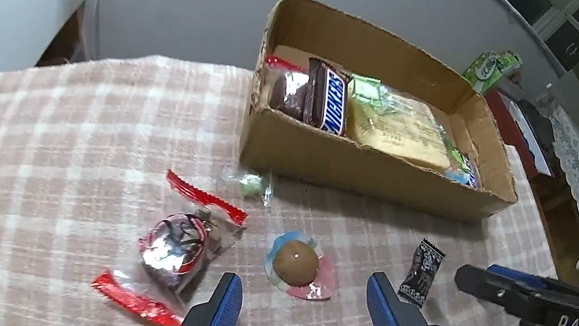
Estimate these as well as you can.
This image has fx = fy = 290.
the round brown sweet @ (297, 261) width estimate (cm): 2.9
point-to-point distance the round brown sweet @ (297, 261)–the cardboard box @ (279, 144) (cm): 7.1
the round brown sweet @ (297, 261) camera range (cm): 17.0
